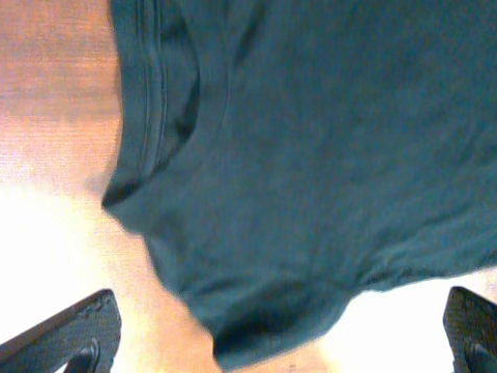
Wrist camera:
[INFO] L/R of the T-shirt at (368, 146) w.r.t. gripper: Right
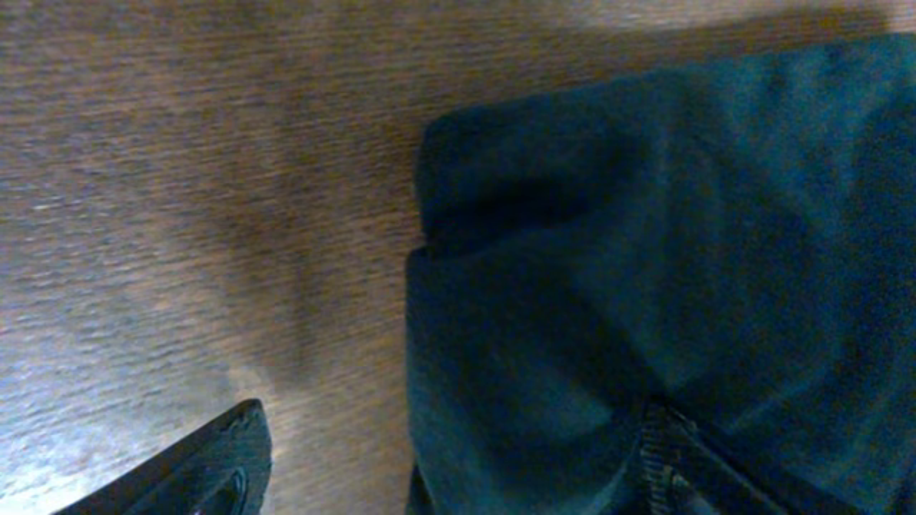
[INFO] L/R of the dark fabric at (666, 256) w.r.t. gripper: Right
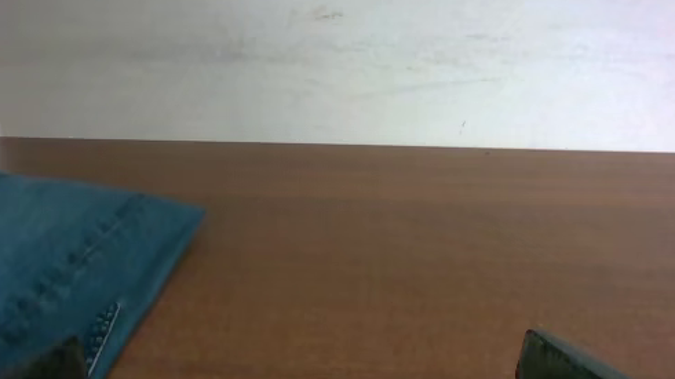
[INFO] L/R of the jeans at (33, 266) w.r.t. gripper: Left
